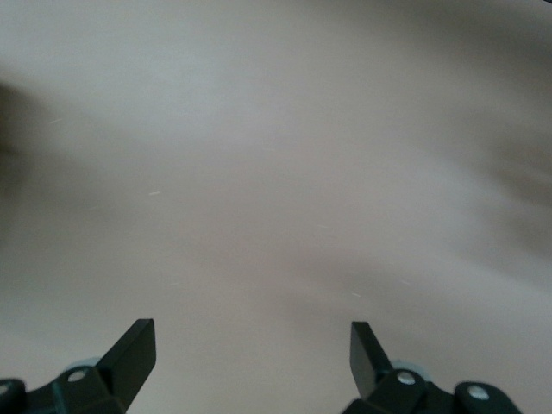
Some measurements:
Question: Depth reading at point (450, 141)?
Answer: around 48.4 centimeters

Question: What's the depth to point (375, 237)?
Answer: around 50.8 centimeters

Question: Estimate, in the real 3D scene, the distance from point (84, 292) to point (134, 274).
Answer: around 9.3 centimeters

